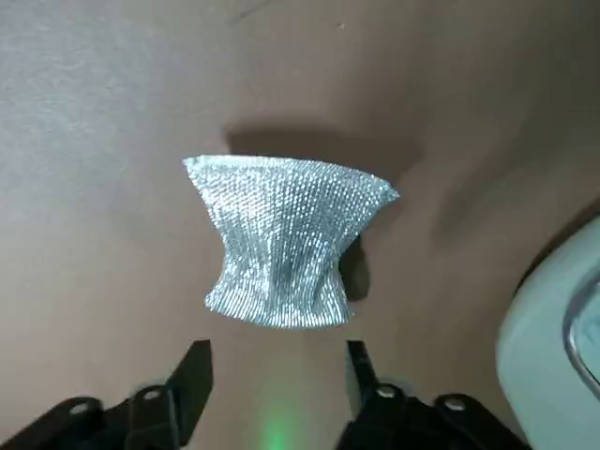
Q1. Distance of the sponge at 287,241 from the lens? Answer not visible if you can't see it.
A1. Approximately 16.0 centimetres

